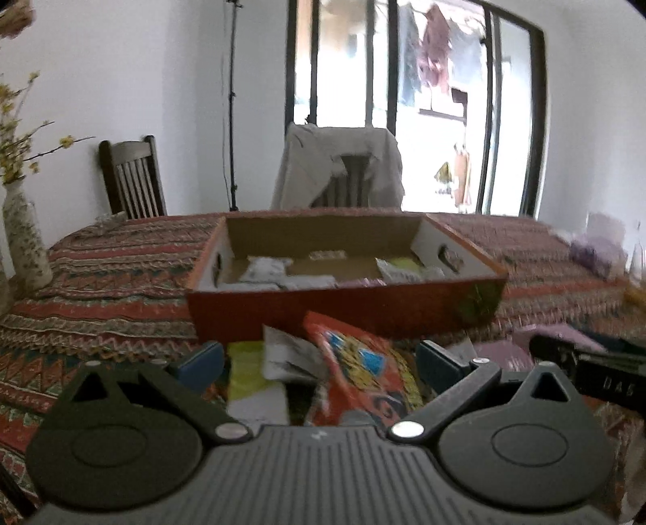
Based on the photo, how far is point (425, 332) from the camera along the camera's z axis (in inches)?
11.74

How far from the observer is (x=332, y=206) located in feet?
4.280

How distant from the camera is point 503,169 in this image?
2.314 m

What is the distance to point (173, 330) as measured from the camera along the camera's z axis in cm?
29.9

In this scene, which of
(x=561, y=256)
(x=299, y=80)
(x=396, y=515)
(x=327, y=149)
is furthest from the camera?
(x=299, y=80)

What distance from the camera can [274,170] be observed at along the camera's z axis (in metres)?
1.921

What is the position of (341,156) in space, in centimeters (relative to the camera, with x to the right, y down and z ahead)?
(8.8, -47.5, 121.3)

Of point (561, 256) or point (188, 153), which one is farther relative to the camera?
point (188, 153)

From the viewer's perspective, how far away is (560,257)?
1.702 feet

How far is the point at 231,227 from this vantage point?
1.464 feet

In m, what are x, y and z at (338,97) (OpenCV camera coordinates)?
(0.123, -1.229, 1.917)

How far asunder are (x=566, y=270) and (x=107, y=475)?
682mm

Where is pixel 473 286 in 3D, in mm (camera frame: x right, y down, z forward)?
(156, 17, 281)

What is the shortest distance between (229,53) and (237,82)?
0.232m

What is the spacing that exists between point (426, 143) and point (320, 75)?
2183 mm

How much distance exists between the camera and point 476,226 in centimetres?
67.6

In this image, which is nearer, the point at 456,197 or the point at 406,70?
the point at 406,70

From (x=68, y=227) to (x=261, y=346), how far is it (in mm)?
693

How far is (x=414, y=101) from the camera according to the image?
2.302 m

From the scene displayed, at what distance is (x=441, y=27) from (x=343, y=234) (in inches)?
116.89

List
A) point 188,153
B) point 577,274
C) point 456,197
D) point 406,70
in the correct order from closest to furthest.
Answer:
point 577,274
point 188,153
point 406,70
point 456,197

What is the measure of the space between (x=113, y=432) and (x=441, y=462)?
0.071m

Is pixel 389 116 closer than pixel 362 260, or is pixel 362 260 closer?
pixel 362 260
